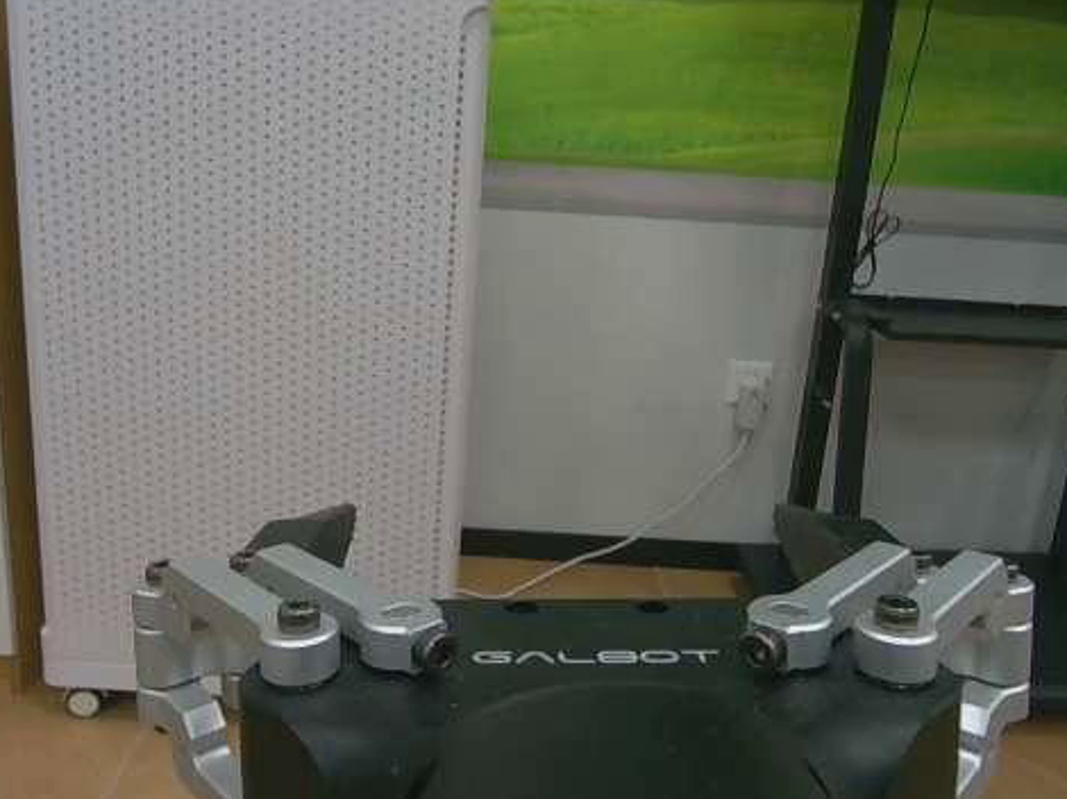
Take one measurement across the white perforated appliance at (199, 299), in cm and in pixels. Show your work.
Physical size ≈ 55.0 cm
Endpoints: (26, 299), (471, 299)
Size in the image = 471 - 26 = 445 px
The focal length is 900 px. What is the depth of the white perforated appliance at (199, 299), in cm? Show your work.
Depth = focal length * physical size / size in the image = 900 * 55.0 / 445 = 111.2 cm
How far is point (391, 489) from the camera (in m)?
1.165
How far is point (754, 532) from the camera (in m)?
1.763
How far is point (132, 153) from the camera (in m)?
1.054
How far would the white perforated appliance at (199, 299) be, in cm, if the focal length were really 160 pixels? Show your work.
Depth = focal length * physical size / size in the image = 160 * 55.0 / 445 = 19.8 cm
